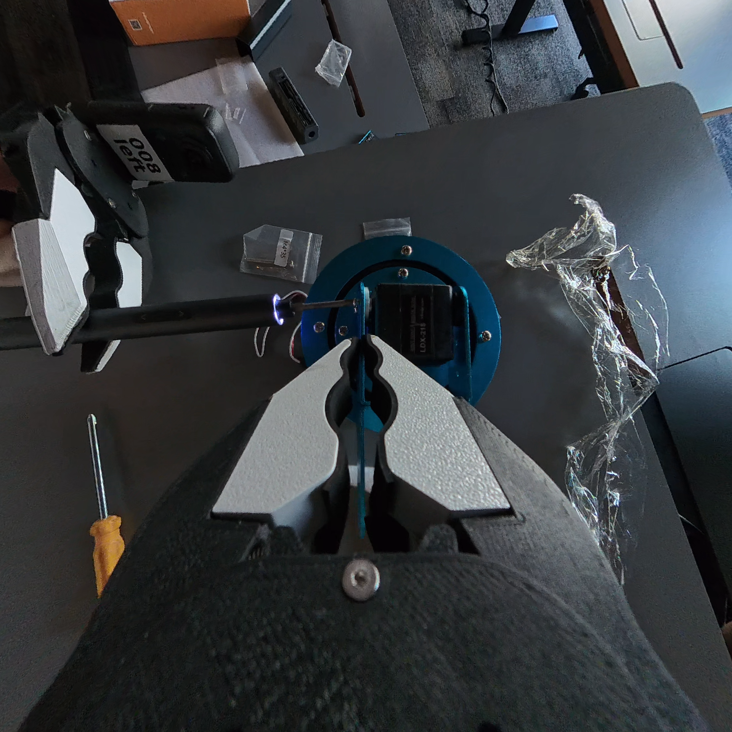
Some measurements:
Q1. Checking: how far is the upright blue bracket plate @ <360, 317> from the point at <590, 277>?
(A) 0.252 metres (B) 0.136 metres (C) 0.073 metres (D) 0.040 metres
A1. (A) 0.252 metres

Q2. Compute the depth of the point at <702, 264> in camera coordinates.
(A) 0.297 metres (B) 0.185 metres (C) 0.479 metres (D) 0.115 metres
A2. (A) 0.297 metres

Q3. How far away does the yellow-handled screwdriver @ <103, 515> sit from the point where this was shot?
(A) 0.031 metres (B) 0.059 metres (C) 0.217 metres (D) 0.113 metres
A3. (C) 0.217 metres

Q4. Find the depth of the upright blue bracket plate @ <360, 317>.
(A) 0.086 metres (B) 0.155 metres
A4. (B) 0.155 metres

